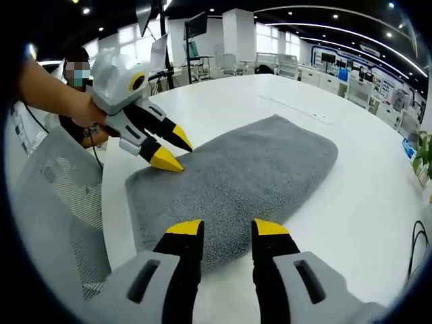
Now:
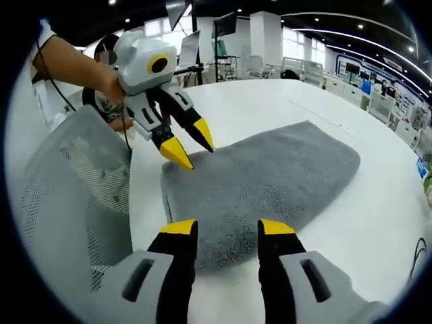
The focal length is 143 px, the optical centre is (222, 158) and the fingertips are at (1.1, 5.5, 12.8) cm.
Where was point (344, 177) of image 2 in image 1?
[319, 171]
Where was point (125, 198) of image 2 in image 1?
[99, 214]
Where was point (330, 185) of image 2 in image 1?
[301, 183]
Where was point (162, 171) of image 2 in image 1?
[126, 183]
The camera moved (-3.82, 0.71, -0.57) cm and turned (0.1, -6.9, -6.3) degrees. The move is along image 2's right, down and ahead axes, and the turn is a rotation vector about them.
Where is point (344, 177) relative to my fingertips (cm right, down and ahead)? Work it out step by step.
In image 1: (319, 171)
Lens distortion: too large to triangulate
Depth by eye ~ 20.3 cm
Right of the camera ~ 24.0 cm
Down from the camera ~ 3.6 cm
From the fingertips = (right, down, depth) - fingertips = (24.0, 3.6, 20.3) - (1.1, 5.5, 12.8) = (22.9, -1.9, 7.5) cm
If I closed now, would that point be between the fingertips? no
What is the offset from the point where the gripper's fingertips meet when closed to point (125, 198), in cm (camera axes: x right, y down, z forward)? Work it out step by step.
In image 1: (99, 214)
Lens distortion: too large to triangulate
Depth by eye ~ 20.0 cm
Right of the camera ~ -16.9 cm
Down from the camera ~ 6.9 cm
From the fingertips = (right, down, depth) - fingertips = (-16.9, 6.9, 20.0) - (1.1, 5.5, 12.8) = (-18.0, 1.4, 7.2) cm
If I closed now, would that point be between the fingertips? no
